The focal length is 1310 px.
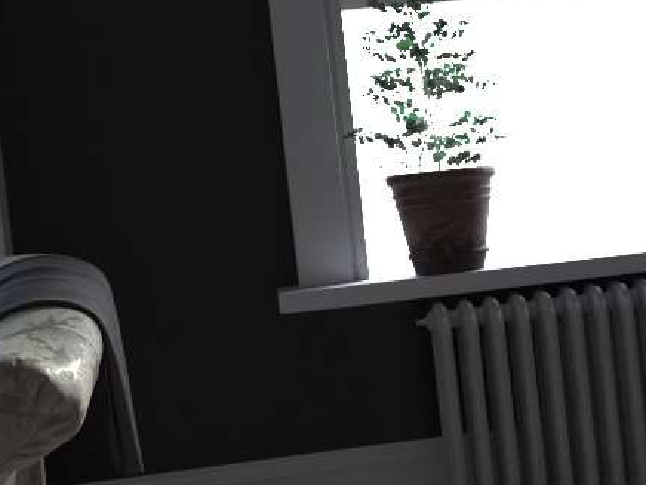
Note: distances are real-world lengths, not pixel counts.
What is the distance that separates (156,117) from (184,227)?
0.39m

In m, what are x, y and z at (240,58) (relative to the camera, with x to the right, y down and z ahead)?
(-0.28, -0.63, 4.55)

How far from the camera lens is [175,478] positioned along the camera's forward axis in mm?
4575

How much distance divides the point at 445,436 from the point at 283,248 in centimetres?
85

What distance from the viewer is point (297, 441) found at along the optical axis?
15.1 ft

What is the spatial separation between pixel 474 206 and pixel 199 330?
1.04m

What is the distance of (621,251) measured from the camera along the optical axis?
4487mm

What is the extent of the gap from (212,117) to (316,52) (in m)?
0.43

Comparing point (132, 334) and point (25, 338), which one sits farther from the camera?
point (132, 334)

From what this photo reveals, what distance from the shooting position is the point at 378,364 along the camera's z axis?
4.61 m

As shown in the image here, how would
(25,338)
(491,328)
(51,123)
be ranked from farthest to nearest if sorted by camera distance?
(51,123) > (491,328) > (25,338)

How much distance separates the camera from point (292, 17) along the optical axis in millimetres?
4412

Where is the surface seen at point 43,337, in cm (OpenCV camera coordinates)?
(-62, 21, 304)

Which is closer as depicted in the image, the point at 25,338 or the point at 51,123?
the point at 25,338

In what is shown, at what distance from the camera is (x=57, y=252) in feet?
14.9

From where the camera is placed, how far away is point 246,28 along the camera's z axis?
4547mm

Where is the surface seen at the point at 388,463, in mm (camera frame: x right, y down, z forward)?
(231, 769, 4594)

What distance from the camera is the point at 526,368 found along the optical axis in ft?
13.9

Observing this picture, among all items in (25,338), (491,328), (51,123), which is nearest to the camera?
(25,338)

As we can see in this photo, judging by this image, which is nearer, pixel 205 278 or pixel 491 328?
pixel 491 328

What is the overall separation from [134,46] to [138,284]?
2.64ft

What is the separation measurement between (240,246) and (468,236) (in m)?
0.80

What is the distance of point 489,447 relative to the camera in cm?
425
